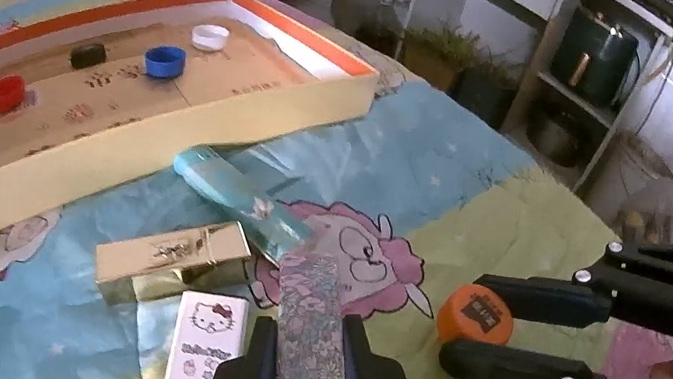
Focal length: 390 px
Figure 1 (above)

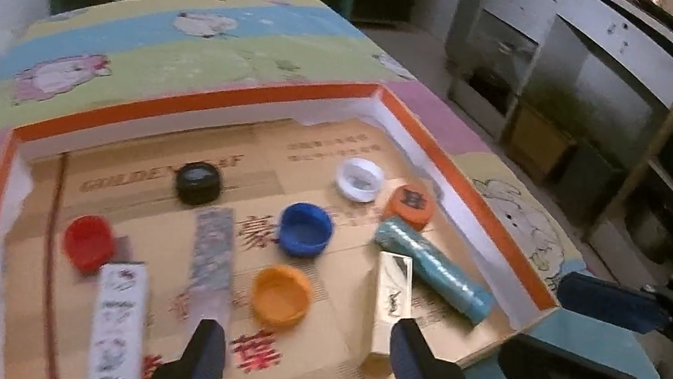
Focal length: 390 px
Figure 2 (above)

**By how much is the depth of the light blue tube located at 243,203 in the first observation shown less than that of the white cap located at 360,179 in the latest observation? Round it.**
0.08 metres

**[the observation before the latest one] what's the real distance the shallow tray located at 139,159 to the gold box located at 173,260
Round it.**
0.07 metres

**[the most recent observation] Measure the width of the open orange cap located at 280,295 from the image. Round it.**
0.03 metres

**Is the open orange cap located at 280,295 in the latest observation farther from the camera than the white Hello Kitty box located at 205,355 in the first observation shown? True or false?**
True

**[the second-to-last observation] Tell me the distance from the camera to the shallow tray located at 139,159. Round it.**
0.17 metres

